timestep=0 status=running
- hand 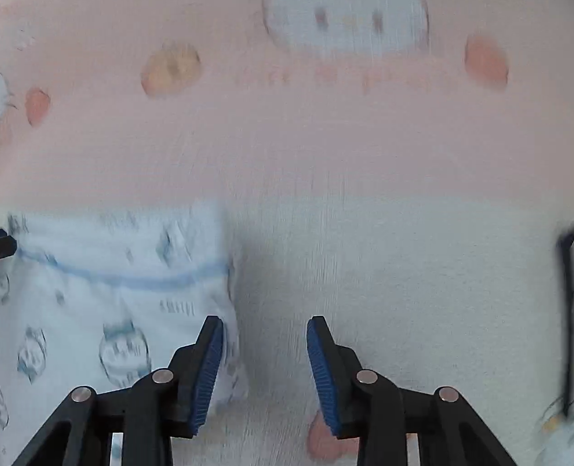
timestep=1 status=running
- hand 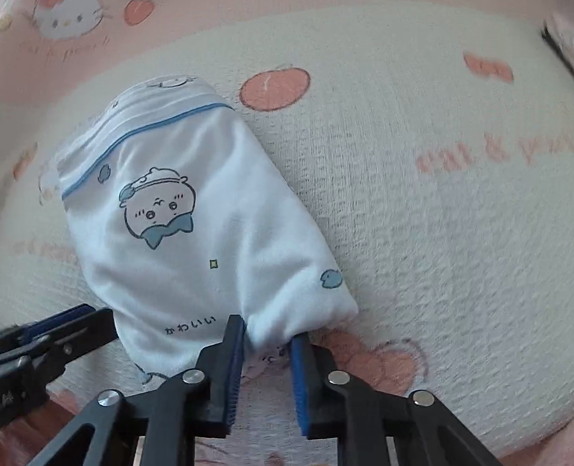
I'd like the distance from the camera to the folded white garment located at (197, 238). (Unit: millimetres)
125
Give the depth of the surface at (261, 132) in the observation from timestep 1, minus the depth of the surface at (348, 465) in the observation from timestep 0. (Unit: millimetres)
89
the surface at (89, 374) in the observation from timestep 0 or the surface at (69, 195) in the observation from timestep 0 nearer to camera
surface at (89, 374) in the observation from timestep 0
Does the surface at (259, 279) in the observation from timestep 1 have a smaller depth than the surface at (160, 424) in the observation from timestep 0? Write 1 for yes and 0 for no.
0
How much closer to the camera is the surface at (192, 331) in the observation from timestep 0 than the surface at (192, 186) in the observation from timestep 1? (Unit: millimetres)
23
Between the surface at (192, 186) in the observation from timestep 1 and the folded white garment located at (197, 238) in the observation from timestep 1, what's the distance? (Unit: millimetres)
27
